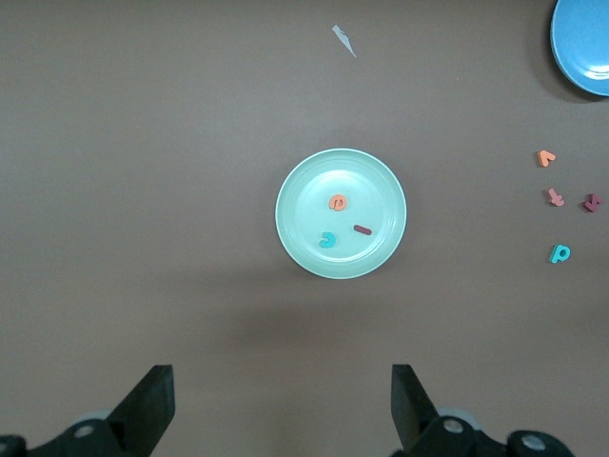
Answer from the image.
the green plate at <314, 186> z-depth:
56.4 centimetres
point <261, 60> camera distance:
54.4 centimetres
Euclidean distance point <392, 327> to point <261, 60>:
46.4 centimetres
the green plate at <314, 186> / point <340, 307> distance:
19.9 centimetres
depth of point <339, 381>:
61.4 centimetres
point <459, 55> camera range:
55.3 centimetres
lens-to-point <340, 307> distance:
59.8 centimetres
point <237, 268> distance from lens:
58.3 centimetres
